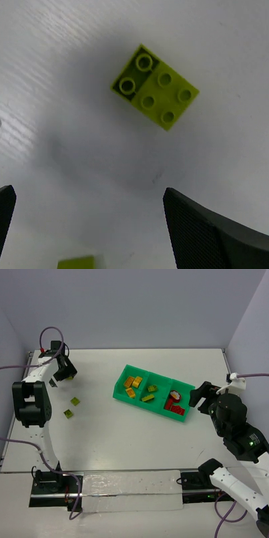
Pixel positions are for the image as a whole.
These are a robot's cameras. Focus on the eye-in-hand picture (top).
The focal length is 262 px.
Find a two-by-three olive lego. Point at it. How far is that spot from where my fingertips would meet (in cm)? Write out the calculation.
Where the fingertips would meet: pixel (88, 191), depth ≈ 14.9 cm
Two-by-three olive lego: pixel (156, 87), depth ≈ 14.9 cm
Ahead = object depth - fingertip depth = 14.9 - 14.9 = 0.0 cm
Right of the fingertips ≈ 3.9 cm
Down from the fingertips ≈ -5.9 cm
Straight-line distance = √(ahead² + right² + down²) = √(0.0² + 3.9² + (-5.9)²) = 7.1 cm
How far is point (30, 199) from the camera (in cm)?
20.1
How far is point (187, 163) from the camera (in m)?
0.191
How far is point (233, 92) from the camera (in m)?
0.172
